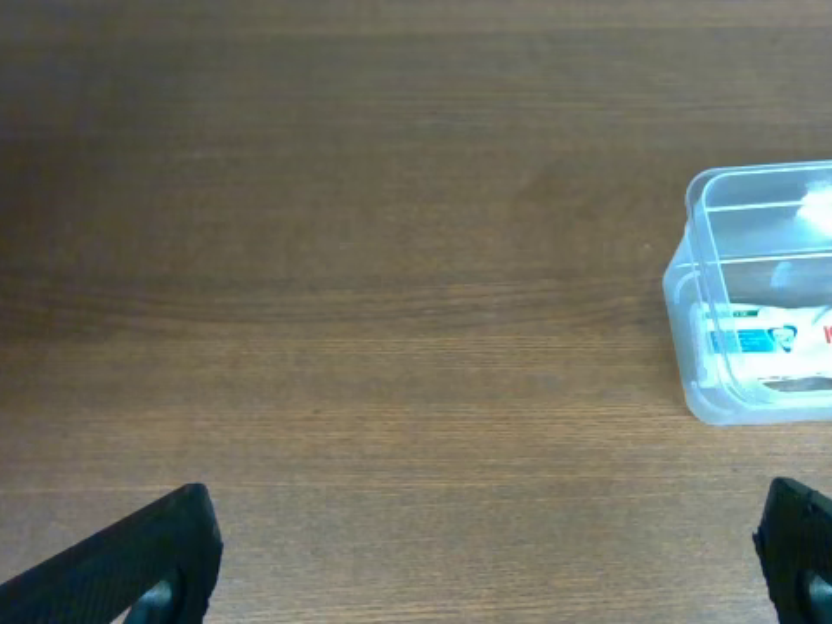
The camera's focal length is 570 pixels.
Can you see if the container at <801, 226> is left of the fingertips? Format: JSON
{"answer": false}
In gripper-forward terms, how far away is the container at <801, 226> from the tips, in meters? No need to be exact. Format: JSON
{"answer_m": 0.28}
